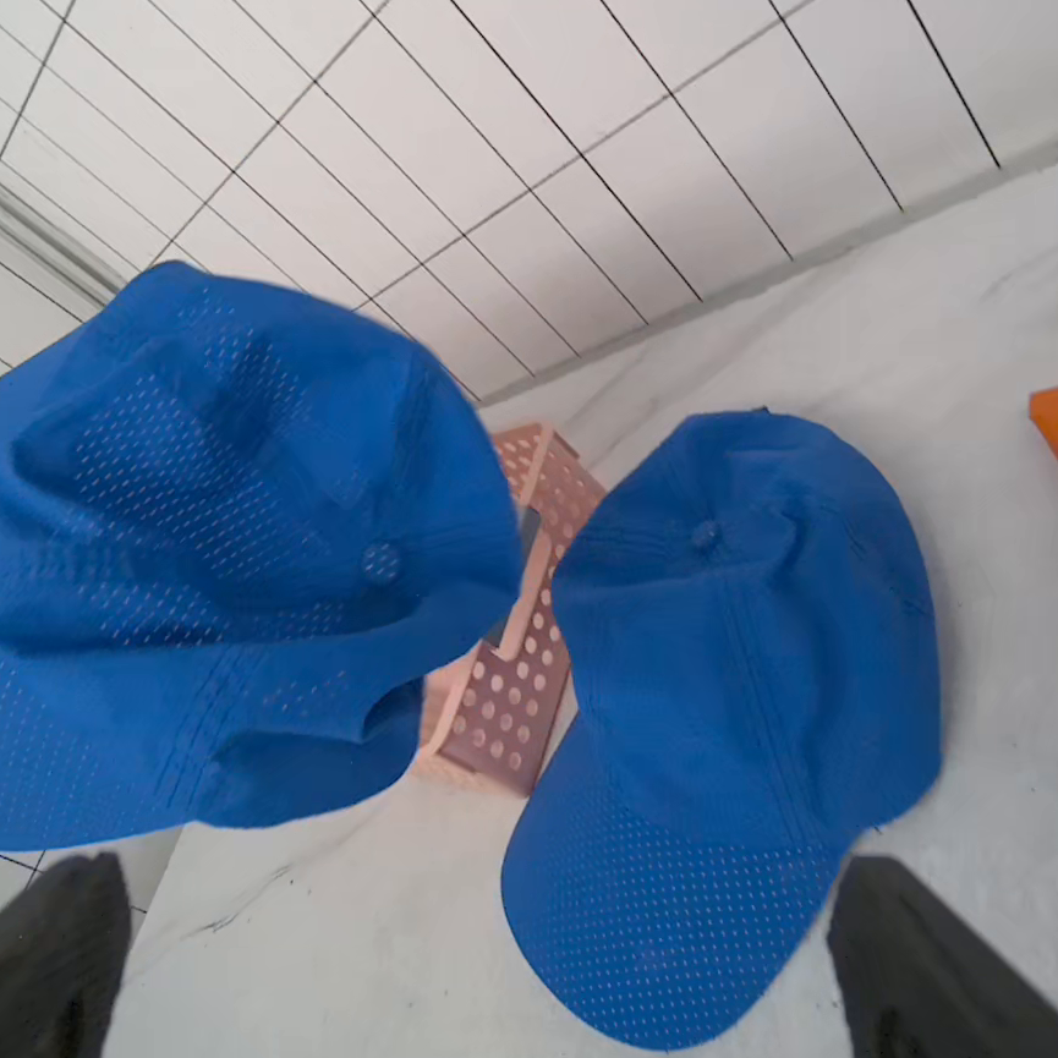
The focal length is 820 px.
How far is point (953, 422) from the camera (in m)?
0.407
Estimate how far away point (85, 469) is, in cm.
24.4
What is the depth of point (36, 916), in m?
0.080
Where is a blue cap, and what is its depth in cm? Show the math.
Location: (740, 575)
Edges: (521, 948), (890, 488)
Span in the image = √((890 - 521)² + (948 - 488)²) = 590 px
Real span ≈ 26.5 cm
Depth = focal length · real span / span in the image = 820 · 26.5 / 590 = 36.8 cm
